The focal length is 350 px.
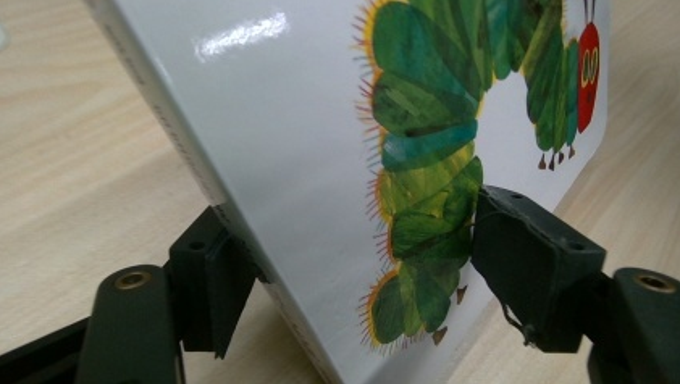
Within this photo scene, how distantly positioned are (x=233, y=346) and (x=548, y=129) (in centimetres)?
13.7

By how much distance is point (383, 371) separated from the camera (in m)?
0.083

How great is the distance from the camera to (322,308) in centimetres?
6.8

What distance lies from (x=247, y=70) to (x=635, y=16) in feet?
1.281

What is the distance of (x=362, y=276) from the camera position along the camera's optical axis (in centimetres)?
7.4

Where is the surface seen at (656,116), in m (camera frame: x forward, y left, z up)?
(0.228, -0.207, 0.049)

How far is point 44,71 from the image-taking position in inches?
6.12

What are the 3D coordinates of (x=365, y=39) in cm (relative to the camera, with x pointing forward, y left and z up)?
(6.7, -0.5, 2.9)

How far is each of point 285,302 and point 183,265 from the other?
20 millimetres

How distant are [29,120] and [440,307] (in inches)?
6.74

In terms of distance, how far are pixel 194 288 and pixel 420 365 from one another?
62 mm

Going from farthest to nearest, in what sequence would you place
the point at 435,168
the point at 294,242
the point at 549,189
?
the point at 549,189 > the point at 435,168 > the point at 294,242

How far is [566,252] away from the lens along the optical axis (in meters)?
0.066

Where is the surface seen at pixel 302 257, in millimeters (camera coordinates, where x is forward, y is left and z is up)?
(64, 7, -12)

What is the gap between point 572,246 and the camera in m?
0.069

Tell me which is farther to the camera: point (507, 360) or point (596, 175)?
point (596, 175)

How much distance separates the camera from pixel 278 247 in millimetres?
60

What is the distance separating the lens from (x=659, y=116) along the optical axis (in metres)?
0.228

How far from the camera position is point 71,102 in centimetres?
14.9

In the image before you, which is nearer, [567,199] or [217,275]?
[217,275]

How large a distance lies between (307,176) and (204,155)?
0.059 ft

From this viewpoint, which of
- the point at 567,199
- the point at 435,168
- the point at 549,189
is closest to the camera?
the point at 435,168

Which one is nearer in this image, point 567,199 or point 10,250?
point 10,250
